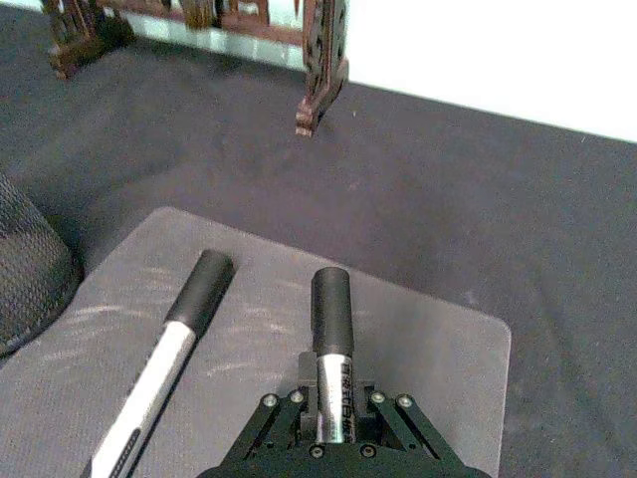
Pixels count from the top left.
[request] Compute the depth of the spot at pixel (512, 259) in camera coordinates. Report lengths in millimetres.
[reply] roughly 239 mm
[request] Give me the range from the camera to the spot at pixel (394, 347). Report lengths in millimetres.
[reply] roughly 202 mm
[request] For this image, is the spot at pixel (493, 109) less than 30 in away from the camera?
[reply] yes
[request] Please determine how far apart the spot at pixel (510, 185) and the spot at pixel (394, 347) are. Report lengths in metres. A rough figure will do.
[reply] roughly 0.16 m
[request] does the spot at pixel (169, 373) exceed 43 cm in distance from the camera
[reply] no
